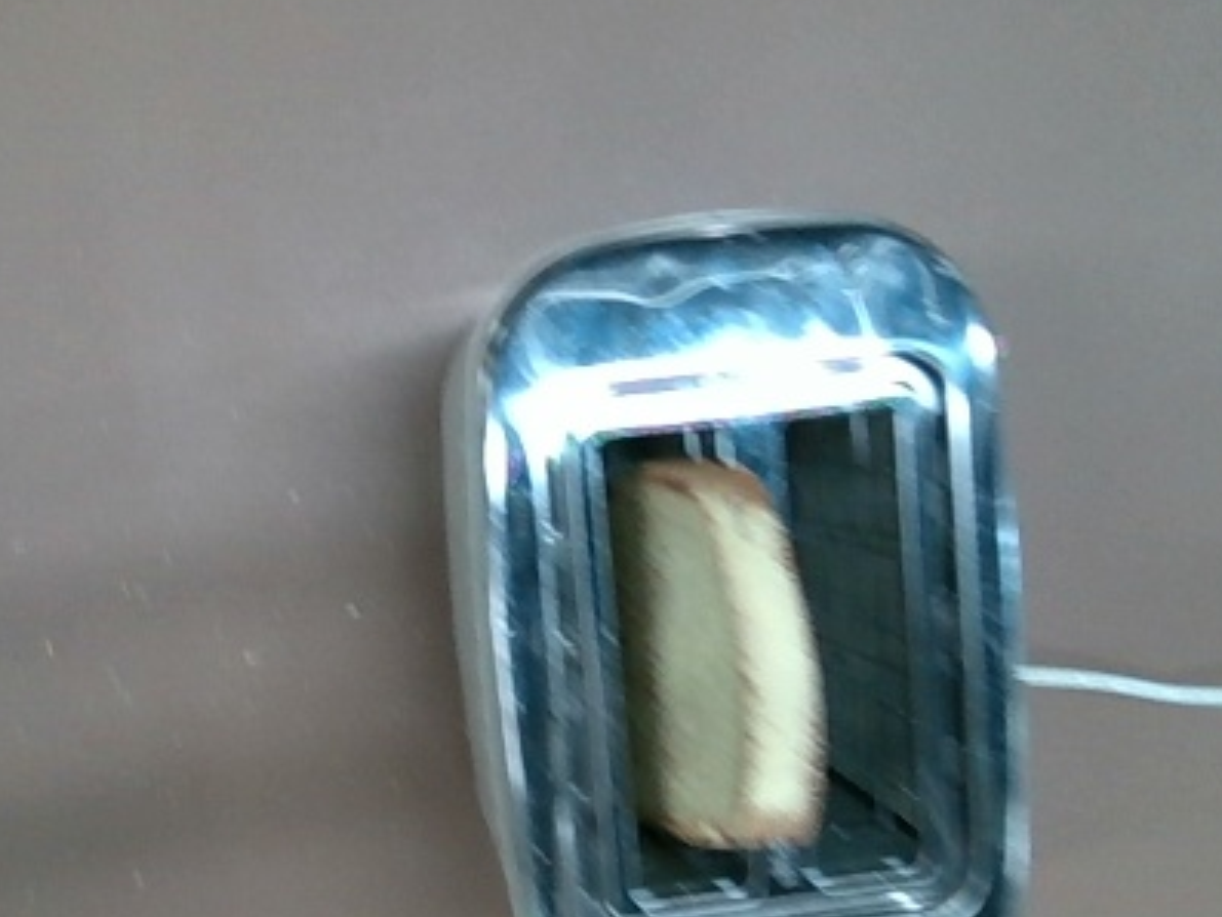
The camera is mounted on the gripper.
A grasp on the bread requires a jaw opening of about 0.054 metres.
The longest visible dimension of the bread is 0.107 metres.
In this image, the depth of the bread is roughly 0.325 metres.
